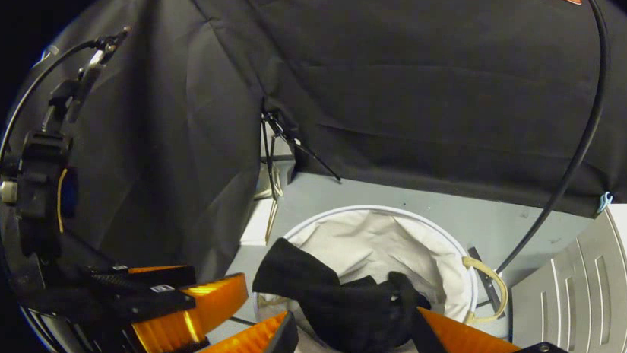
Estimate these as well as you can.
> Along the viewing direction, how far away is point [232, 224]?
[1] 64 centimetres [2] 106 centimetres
2
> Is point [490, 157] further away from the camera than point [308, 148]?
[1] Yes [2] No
2
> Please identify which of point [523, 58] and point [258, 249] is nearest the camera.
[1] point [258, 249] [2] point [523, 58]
2
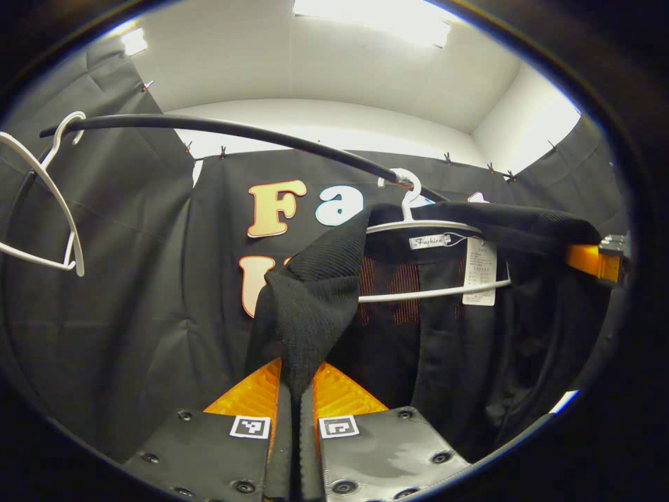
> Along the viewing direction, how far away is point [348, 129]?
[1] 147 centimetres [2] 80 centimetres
1
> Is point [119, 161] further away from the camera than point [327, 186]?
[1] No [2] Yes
1
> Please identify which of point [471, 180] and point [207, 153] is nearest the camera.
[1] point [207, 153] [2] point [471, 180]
2
